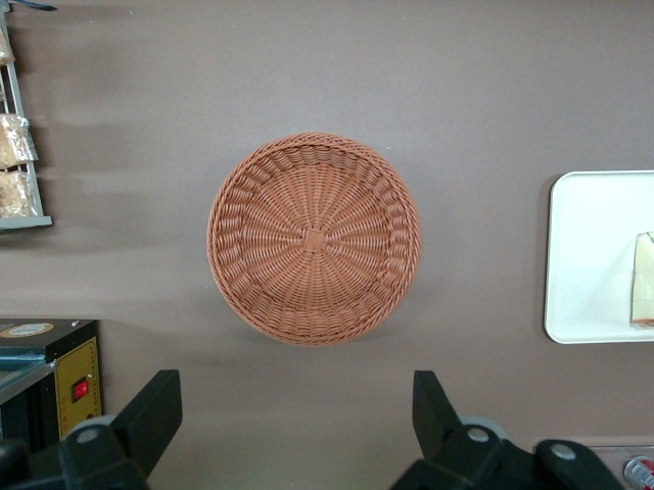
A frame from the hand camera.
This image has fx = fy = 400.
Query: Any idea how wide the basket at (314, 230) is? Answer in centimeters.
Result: 29 cm
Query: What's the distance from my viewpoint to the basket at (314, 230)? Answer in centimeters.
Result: Around 58 cm.
